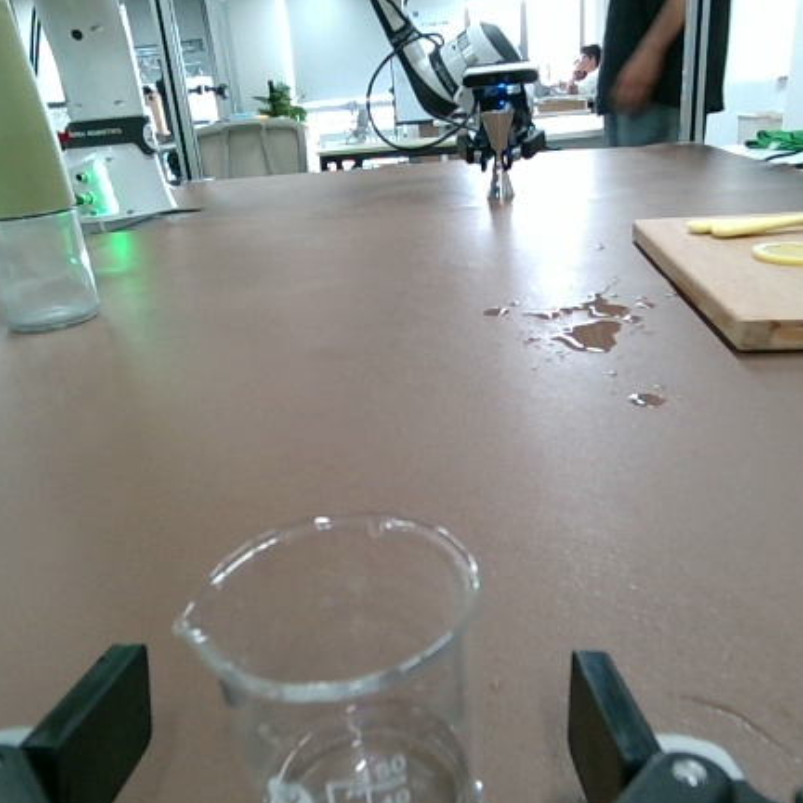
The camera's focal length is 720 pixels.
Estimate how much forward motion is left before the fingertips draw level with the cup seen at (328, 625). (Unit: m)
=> 0.03 m
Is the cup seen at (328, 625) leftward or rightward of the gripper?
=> left
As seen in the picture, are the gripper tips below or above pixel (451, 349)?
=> below
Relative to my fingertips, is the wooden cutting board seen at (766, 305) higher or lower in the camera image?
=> higher
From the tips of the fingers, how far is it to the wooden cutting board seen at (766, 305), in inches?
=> 12 in
